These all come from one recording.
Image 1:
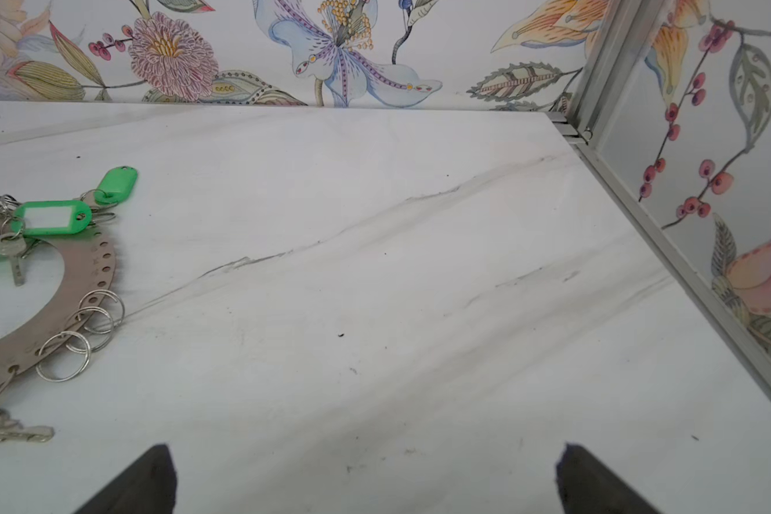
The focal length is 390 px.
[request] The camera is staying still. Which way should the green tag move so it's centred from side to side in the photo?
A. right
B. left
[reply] A
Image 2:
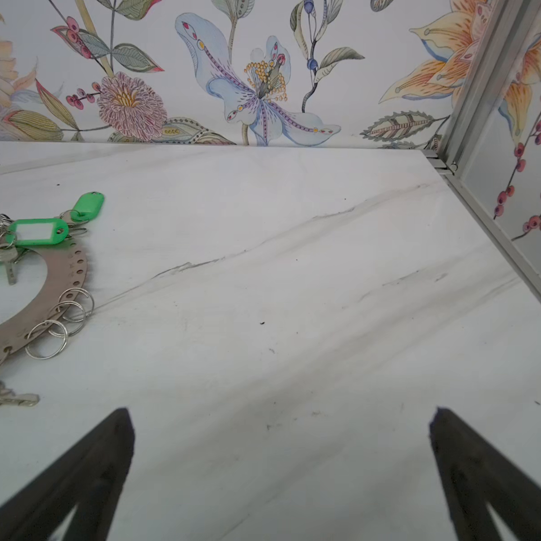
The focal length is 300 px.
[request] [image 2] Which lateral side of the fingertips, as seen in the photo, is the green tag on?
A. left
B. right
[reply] A
